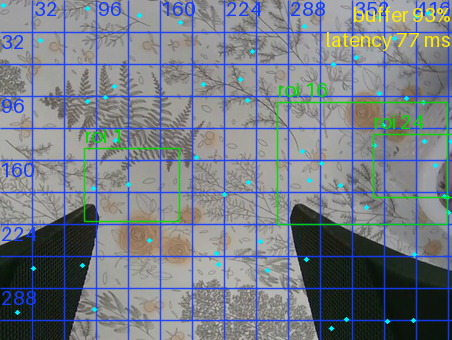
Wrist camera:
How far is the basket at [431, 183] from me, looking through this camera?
Approximately 10.1 inches.
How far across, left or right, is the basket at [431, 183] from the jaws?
Right 7.1 inches.
